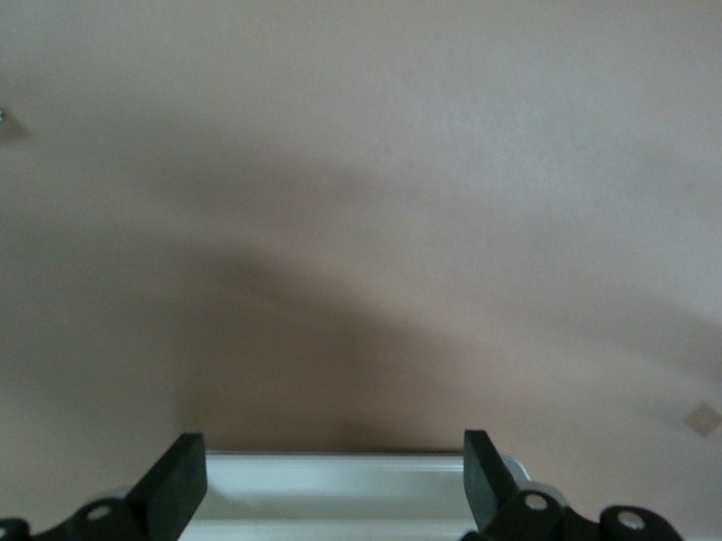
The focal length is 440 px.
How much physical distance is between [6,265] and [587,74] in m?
0.416

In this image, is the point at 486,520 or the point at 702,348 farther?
the point at 702,348

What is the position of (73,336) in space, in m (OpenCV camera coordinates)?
(-0.216, 0.045, 0.322)

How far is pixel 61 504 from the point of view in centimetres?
36.6

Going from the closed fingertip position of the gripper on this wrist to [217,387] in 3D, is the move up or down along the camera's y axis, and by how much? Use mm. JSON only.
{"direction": "down", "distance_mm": 24}

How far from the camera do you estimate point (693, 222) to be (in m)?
0.310

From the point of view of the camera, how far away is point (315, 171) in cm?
29.3

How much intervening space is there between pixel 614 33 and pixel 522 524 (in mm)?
300

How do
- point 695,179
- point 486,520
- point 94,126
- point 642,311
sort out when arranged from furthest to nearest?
point 642,311, point 695,179, point 94,126, point 486,520

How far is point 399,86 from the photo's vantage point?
279 millimetres

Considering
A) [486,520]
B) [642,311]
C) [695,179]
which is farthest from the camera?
[642,311]

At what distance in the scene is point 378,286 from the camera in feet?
1.042

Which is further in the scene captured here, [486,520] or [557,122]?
[557,122]

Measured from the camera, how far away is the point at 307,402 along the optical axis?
344 mm

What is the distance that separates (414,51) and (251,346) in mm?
234

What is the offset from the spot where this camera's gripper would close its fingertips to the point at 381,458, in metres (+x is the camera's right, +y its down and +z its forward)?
(0.024, 0.087, 0.191)

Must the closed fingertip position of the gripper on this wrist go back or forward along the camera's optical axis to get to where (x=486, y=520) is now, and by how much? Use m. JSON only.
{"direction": "back", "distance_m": 0.044}

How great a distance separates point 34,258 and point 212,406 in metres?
0.165

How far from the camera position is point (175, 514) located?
0.412 ft

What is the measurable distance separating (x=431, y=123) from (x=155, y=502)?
10.02 inches

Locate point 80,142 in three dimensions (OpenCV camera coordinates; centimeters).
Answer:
(-18.5, -8.7, 28.3)

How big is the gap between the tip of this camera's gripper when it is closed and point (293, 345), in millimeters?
171

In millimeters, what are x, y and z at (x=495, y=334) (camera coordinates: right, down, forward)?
(99, 45, 331)

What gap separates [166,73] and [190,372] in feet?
0.690

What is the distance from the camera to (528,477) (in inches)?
13.76

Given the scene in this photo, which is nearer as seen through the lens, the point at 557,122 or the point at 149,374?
the point at 557,122

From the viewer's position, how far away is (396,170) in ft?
0.965
